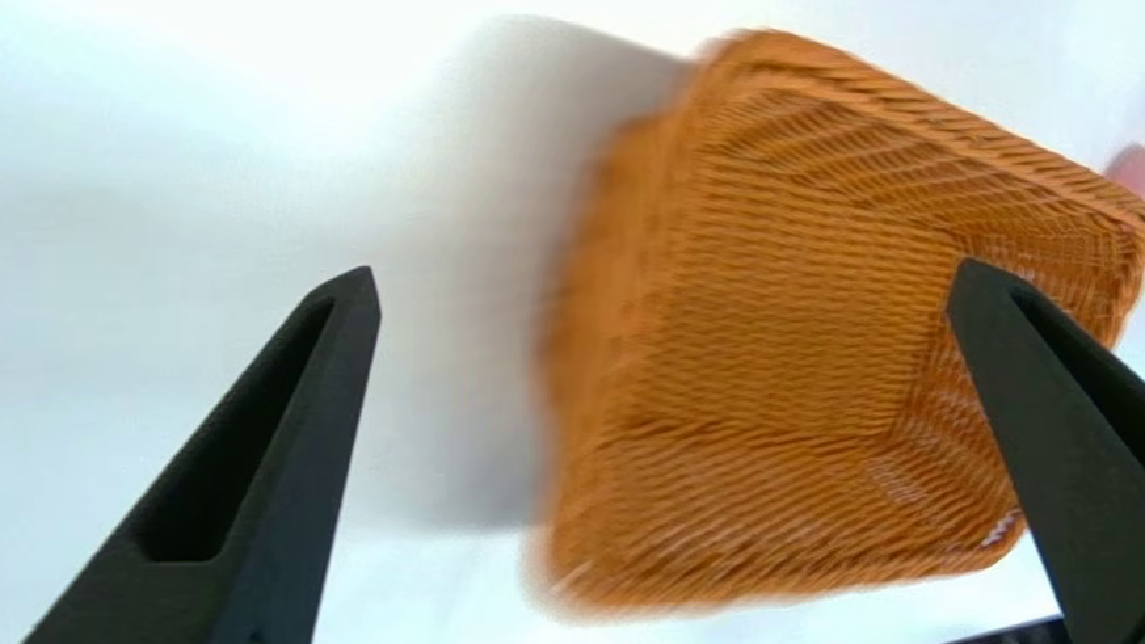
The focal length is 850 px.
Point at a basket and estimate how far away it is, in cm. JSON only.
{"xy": [825, 345], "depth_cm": 40.7}
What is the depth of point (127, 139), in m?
0.242
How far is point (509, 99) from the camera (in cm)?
29.7
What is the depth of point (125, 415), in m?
0.268
